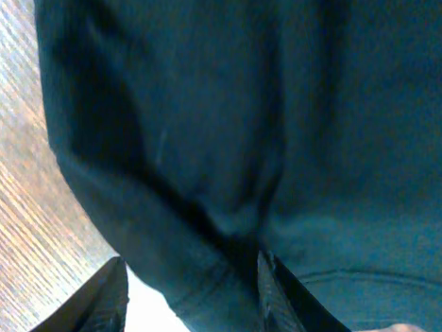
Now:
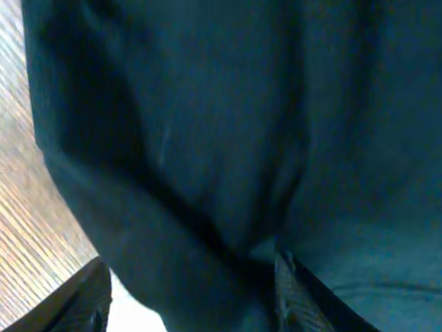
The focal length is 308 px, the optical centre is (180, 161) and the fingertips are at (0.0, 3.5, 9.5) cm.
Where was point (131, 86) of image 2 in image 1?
[133, 94]
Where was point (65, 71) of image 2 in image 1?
[74, 81]
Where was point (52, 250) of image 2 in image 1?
[61, 240]
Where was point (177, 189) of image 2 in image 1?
[172, 185]
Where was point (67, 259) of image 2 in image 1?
[74, 249]
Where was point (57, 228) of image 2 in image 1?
[64, 220]
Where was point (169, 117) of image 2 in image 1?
[165, 123]
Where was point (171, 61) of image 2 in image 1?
[169, 71]
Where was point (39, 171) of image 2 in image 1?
[49, 170]
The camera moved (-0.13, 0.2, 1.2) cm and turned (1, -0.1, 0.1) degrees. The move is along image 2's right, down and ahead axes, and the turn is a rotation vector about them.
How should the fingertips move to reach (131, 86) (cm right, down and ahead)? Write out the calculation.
Same point in image 1: (133, 94)
Lens distortion: small
With the camera's turn undone = (133, 94) rotated by (-1, 0.1, -0.1) degrees = (134, 100)
Parallax in y = 100 - 86 = 14 px
Pixels from centre = 100 - 161 = -61 px
Depth = (focal length * move down - pixels from centre * move ahead) / parallax = (308 * 0.2 - (-61) * 1.2) / 14 = (61.6 - (-73.2)) / 14 = 134.8 / 14 = 9.6 cm
Right of the camera = (x - centre x) * depth / focal length = (131 - 180) * 9.6 / 308 = -1.5 cm
Down from the camera = (y - centre y) * depth / focal length = (86 - 161) * 9.6 / 308 = -2.3 cm
From the fingertips = (right, down, depth) - fingertips = (-1.5, -2.3, 9.6) - (0.0, 3.5, 9.5) = (-1.5, -5.8, 0.1) cm
Is that point where the fingertips would close? no
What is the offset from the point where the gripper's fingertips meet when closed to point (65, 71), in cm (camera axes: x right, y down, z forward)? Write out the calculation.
Same point in image 1: (74, 81)
Lens distortion: small
With the camera's turn undone = (74, 81) rotated by (-1, 0.1, -0.1) degrees = (75, 87)
Parallax in y = 87 - 71 = 16 px
Pixels from centre = 87 - 161 = -74 px
Depth = (focal length * move down - pixels from centre * move ahead) / parallax = (308 * 0.2 - (-74) * 1.2) / 16 = (61.6 - (-88.8)) / 16 = 150.4 / 16 = 9.4 cm
Right of the camera = (x - centre x) * depth / focal length = (65 - 180) * 9.4 / 308 = -3.5 cm
Down from the camera = (y - centre y) * depth / focal length = (71 - 161) * 9.4 / 308 = -2.7 cm
From the fingertips = (right, down, depth) - fingertips = (-3.5, -2.7, 9.4) - (0.0, 3.5, 9.5) = (-3.5, -6.2, -0.1) cm
Is that point where the fingertips would close? no
